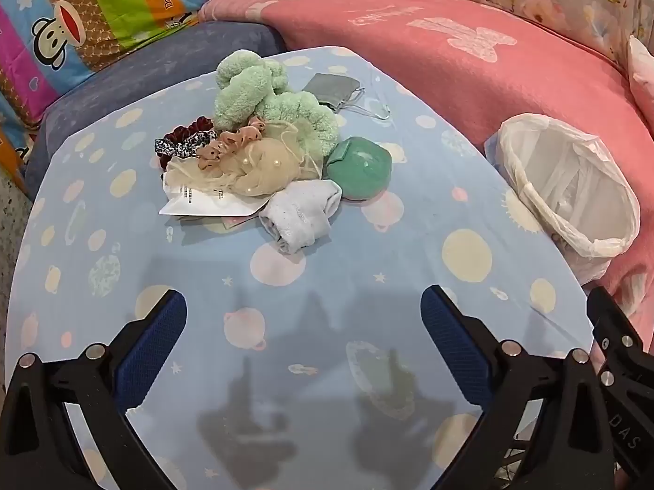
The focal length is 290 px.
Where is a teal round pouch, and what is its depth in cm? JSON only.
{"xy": [361, 173], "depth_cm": 26.2}
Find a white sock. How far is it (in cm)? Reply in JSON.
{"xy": [301, 217], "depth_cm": 22.8}
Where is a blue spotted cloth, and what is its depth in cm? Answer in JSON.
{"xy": [301, 322], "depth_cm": 21.2}
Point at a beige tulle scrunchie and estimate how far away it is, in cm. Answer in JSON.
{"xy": [263, 171], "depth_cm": 23.2}
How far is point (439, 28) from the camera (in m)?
0.497
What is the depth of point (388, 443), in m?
0.144
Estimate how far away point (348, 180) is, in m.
0.264
